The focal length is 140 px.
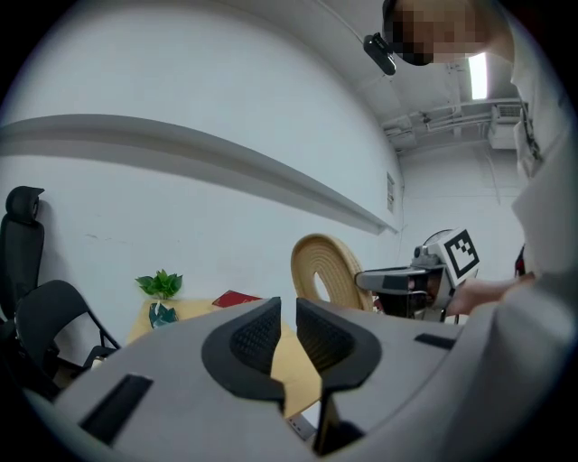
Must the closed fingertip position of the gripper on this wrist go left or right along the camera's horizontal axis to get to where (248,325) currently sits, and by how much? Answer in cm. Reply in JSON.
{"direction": "left", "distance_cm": 3.4}

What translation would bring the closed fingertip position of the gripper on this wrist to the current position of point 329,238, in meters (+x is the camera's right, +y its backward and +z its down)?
(0.067, -0.135, -0.039)

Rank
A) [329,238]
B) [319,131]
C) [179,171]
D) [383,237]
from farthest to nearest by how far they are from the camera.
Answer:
[383,237]
[319,131]
[179,171]
[329,238]

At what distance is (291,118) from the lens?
676 millimetres

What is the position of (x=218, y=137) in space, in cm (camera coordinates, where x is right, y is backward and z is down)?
(-29.6, -46.9, -39.3)

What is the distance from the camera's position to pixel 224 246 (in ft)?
2.179

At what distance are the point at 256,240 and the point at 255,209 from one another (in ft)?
0.575

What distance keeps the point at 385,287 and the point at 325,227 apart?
0.974 meters

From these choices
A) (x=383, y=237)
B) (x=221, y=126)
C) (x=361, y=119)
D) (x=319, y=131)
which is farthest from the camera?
(x=383, y=237)

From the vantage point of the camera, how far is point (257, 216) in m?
0.764

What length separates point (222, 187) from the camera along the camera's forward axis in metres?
0.643

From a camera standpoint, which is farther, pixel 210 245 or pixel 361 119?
pixel 361 119

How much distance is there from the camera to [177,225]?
530mm

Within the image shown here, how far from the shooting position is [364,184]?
3.903 feet

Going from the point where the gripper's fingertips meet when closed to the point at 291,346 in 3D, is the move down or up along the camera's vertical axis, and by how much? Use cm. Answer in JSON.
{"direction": "down", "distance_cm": 37.2}

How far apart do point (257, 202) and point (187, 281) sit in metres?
0.559

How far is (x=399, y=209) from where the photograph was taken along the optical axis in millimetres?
2042

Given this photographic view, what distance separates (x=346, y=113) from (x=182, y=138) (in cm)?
144.1

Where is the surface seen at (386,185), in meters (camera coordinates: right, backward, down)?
(1.406, -1.648, -0.652)

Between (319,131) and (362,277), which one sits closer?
(362,277)

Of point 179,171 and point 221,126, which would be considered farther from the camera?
point 179,171

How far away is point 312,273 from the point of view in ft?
0.899

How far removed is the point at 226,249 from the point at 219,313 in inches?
25.69

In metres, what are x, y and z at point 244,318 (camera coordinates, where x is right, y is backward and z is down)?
(-0.029, -0.079, 0.058)

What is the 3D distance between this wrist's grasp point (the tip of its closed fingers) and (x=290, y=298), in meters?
0.928

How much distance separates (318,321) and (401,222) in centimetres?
292.2

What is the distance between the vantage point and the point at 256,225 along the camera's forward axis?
29.93 inches
